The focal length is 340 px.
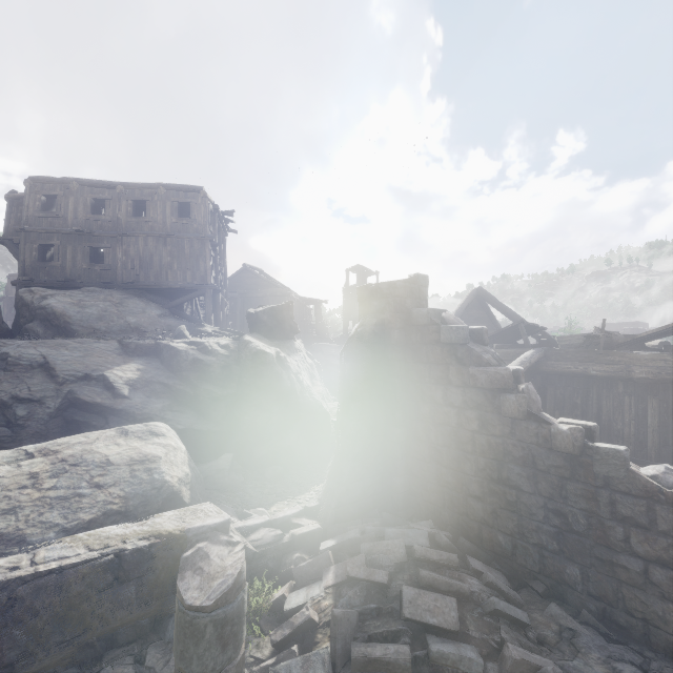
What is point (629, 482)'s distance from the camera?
4.64m

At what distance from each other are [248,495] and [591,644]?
8.08 m

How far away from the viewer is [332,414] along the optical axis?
16359 millimetres

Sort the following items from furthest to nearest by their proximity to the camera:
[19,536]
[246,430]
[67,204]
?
1. [67,204]
2. [246,430]
3. [19,536]

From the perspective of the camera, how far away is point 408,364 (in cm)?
756

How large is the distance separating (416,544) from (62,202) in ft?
76.1

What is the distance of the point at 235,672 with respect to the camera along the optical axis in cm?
274

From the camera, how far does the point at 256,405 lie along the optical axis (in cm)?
1254

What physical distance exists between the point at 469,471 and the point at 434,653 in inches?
121

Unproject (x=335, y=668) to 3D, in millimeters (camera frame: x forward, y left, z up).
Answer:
(3973, 6, -3917)

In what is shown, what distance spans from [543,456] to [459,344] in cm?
234

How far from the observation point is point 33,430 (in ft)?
31.5

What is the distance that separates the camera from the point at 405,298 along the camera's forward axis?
25.5 feet

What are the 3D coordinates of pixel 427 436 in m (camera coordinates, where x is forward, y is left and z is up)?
(7.12, -1.92, -2.12)

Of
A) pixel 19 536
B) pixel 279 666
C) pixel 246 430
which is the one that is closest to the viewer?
pixel 279 666

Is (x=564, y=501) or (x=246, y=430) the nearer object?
(x=564, y=501)

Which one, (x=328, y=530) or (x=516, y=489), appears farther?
(x=328, y=530)

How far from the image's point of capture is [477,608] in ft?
15.4

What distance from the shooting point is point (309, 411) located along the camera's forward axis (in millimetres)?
13461

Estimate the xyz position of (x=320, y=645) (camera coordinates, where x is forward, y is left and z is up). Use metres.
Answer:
(4.28, 0.21, -3.92)

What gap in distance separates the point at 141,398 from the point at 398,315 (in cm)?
913

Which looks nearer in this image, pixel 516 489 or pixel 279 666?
pixel 279 666

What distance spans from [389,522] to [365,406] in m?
2.26
